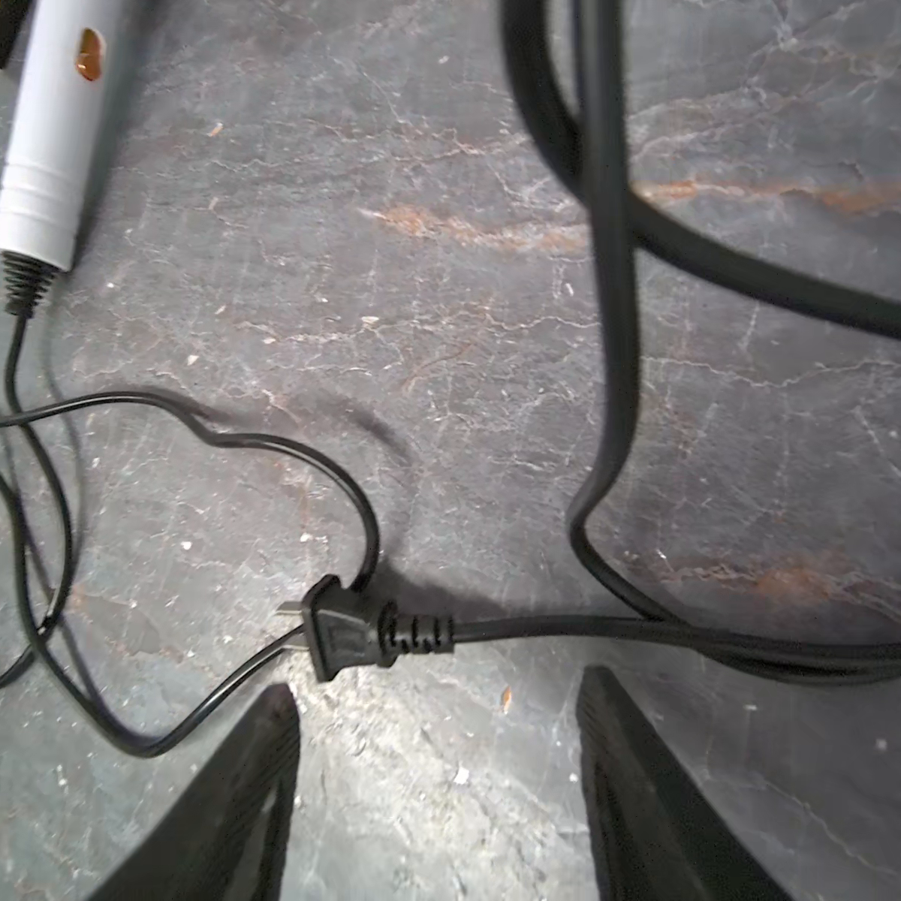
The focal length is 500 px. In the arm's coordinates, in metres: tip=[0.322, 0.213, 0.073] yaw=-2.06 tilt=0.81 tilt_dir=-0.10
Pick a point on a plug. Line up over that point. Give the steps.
Plug: pixel (358, 633)
Where the gripper would land: (506, 674)
Gap right in the picture ≈ -0.041 m
Gap up in the picture ≈ 0.010 m
Picture right, in the arm's axes = (cos(yaw), sin(yaw)) = (cos(-2.06), sin(-2.06)) = (-0.470, -0.883)
Picture up, in the arm's axes = (-sin(yaw), cos(yaw)) = (0.883, -0.470)
Move = gap right · picture right + gap up · picture up = -0.041 · (-0.470, -0.883) + 0.010 · (0.883, -0.470) = (0.028, 0.032) m
Target = tip + move = (0.322, 0.213) + (0.028, 0.032) = (0.350, 0.245) m
Length of the move = √(0.028² + 0.032²) = 0.043 m
Already lined up (within 0.02 m)? 0.043 ≥ 0.02, so no
